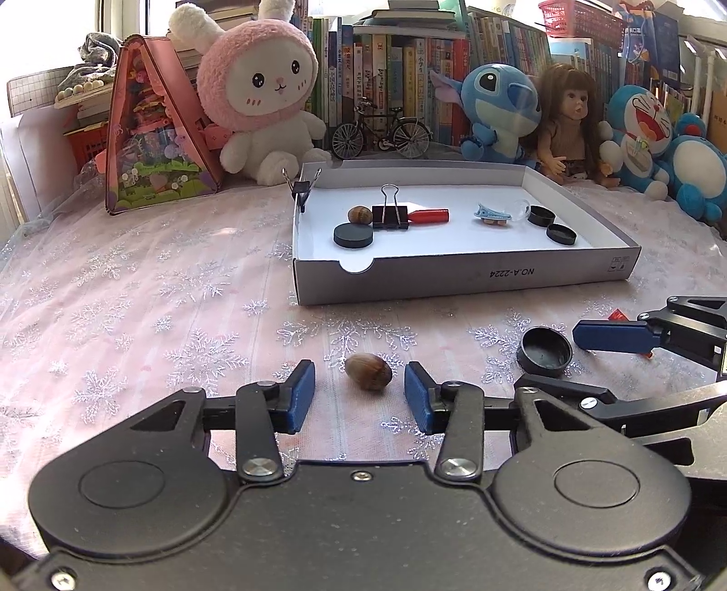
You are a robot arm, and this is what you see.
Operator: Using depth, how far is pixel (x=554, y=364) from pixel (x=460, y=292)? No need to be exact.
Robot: approx. 8cm
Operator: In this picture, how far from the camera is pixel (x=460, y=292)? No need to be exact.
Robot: approx. 22cm
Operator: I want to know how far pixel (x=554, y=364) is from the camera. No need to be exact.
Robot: approx. 17cm
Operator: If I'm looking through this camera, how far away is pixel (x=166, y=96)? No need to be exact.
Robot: approx. 32cm
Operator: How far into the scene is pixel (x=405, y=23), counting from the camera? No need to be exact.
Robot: approx. 46cm
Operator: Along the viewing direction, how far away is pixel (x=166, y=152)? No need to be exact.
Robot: approx. 37cm
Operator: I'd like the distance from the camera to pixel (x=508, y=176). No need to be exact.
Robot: approx. 41cm
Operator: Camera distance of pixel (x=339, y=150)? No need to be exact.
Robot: approx. 53cm
